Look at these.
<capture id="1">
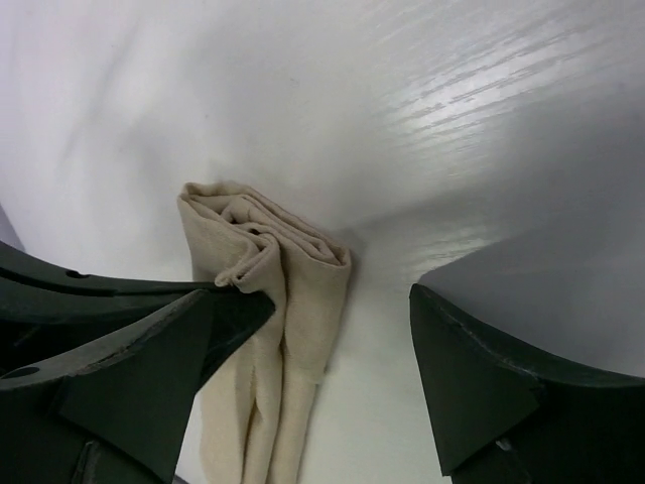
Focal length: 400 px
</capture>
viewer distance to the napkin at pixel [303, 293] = 17.1 cm
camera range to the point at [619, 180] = 9.4 cm
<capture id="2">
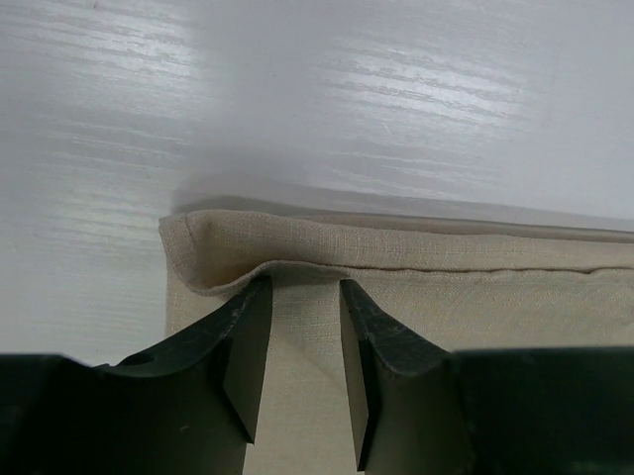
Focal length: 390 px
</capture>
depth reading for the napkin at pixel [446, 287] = 17.8 cm
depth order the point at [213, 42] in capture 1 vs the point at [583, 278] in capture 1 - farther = the point at [213, 42] in capture 1
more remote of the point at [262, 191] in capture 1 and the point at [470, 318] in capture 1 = the point at [262, 191] in capture 1
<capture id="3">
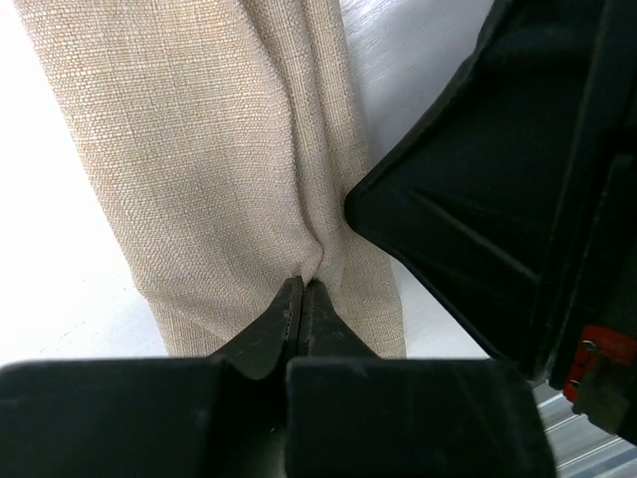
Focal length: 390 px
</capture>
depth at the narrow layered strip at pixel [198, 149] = 12.9 cm
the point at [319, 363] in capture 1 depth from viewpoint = 19.4 cm
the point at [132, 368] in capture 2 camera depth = 6.5 cm
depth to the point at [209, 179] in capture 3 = 13.3 cm
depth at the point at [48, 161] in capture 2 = 13.7 cm
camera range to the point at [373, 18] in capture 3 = 12.4 cm
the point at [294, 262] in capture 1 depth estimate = 16.5 cm
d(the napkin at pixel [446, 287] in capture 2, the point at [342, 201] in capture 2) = 6.4 cm
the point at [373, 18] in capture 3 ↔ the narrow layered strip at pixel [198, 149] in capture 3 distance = 7.1 cm
